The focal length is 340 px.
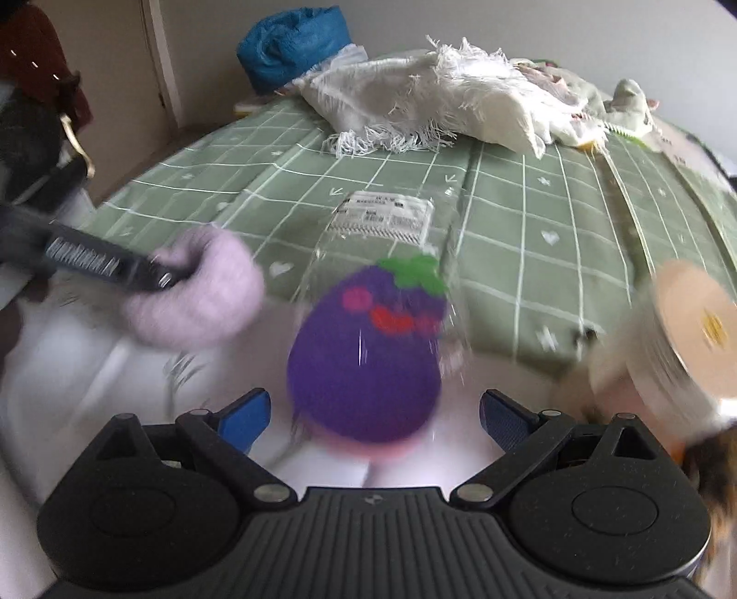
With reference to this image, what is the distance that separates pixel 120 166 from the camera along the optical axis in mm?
1498

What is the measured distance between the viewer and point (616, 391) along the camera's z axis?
117 millimetres

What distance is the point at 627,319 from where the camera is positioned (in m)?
0.117

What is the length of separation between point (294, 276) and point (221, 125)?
6.435 feet

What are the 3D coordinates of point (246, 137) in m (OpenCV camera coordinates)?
(-0.165, -0.227, 0.384)

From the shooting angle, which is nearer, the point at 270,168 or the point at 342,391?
the point at 342,391

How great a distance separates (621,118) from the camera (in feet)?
1.501

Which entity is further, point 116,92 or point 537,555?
point 116,92

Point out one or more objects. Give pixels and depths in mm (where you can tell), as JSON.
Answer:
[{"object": "tan-lidded jar", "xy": [686, 332]}, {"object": "purple eggplant plush", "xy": [364, 355], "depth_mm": 143}, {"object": "white fringed cloth", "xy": [441, 97], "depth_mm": 295}, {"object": "green checked bedspread", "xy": [529, 221], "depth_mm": 267}]

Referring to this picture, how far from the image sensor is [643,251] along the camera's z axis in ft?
0.784

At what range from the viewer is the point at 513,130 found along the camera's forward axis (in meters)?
0.277

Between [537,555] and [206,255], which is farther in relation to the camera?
[206,255]

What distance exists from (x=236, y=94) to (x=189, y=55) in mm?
434

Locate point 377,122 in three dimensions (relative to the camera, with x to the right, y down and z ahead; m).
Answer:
(0.005, -0.211, 0.341)

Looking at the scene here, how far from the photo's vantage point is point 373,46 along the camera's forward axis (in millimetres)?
1071

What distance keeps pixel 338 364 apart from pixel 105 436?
0.095 m

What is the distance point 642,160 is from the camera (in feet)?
1.265

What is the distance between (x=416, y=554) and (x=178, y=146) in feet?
7.381
